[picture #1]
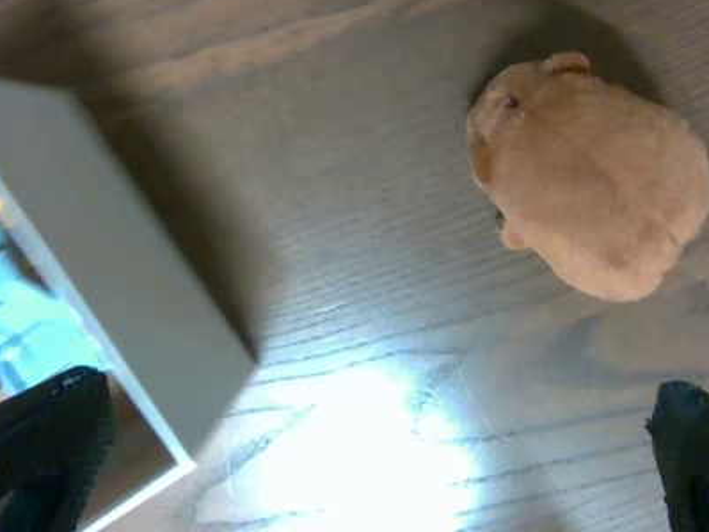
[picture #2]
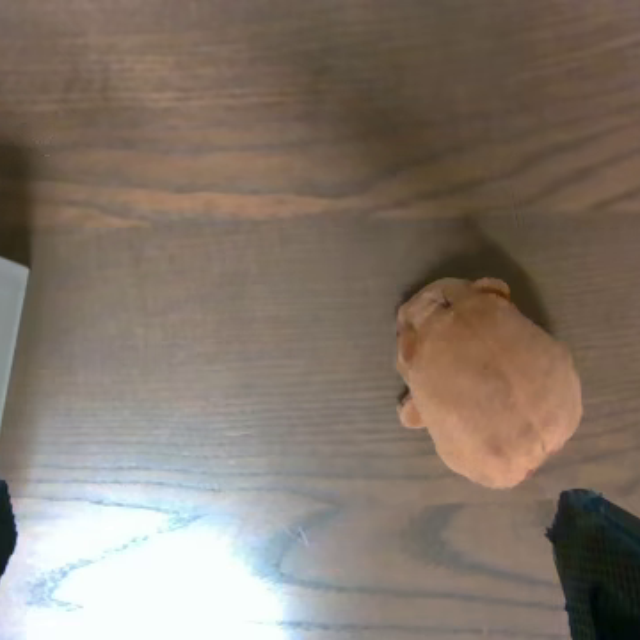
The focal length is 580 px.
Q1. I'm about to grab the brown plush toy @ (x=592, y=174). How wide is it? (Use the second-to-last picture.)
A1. 77mm

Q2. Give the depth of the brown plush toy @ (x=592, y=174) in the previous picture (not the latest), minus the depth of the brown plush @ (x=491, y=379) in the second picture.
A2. -59mm

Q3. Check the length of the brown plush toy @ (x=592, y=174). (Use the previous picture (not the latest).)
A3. 108mm

